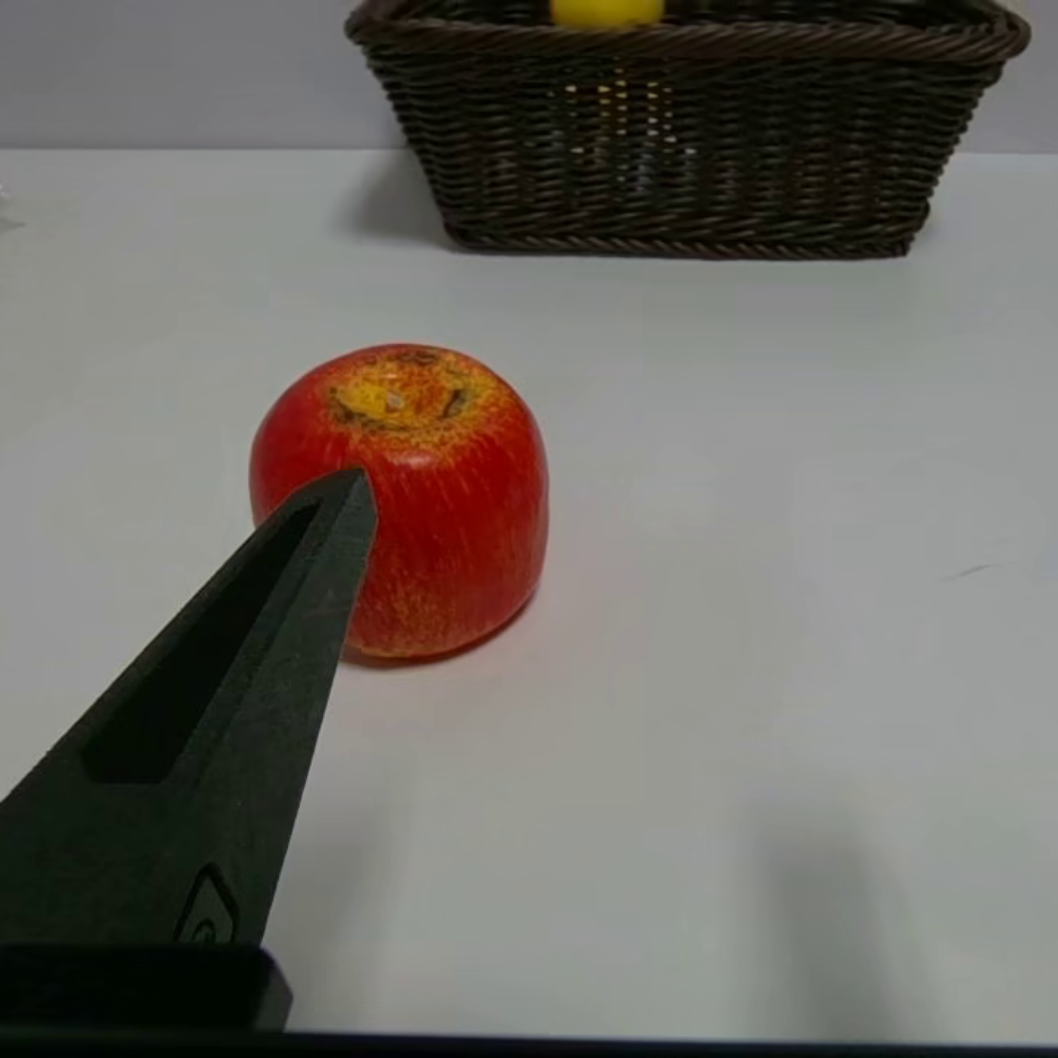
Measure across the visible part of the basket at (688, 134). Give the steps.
True span ≈ 26.4 cm
Opposite edges: (400, 130), (967, 130)
Span in the image = 967 − 400 = 567 px
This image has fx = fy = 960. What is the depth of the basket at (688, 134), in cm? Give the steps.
Distance from the camera = focal length × true span / span in the image = 960 × 26.4 / 567 = 44.7 cm
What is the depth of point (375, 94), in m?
0.61
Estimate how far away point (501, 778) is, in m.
0.24
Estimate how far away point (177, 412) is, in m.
0.37
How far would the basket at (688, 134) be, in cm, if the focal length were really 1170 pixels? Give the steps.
Distance from the camera = focal length × true span / span in the image = 1170 × 26.4 / 567 = 54.5 cm
